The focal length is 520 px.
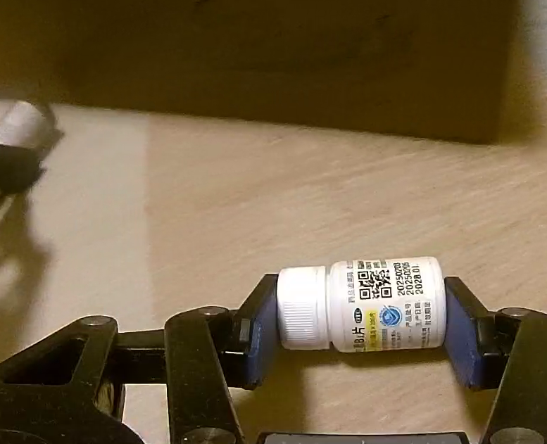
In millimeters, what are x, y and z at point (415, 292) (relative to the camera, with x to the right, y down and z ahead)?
(34, 17, 124)

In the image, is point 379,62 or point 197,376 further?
point 379,62

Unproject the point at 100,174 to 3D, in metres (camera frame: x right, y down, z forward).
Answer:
(-0.079, -0.020, 0.231)

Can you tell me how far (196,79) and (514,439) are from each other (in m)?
0.20

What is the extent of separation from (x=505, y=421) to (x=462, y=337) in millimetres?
46

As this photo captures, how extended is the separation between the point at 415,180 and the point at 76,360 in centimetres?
14.7

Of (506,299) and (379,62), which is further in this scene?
(379,62)

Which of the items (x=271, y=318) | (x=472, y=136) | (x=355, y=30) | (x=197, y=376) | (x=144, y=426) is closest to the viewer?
(x=197, y=376)

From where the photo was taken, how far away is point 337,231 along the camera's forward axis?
190mm

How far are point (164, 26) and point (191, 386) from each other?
16.6 cm

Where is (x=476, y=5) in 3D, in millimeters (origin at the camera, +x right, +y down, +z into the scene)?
(66, -71, 154)

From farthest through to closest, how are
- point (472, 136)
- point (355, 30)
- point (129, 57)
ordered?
point (129, 57) → point (472, 136) → point (355, 30)

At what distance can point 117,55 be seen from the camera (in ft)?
0.74

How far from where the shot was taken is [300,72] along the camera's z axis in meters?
0.20

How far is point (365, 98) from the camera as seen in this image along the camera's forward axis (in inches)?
7.96

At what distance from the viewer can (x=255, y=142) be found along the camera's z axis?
22.5cm

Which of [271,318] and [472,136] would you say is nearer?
[271,318]

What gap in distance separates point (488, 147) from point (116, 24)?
0.546ft

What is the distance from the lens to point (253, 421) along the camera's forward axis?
5.98 inches

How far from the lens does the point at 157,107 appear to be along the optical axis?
246mm

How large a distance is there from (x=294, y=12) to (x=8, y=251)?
15.7 centimetres

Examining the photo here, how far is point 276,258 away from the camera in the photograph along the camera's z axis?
0.19 m

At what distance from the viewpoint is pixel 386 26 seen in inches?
6.76
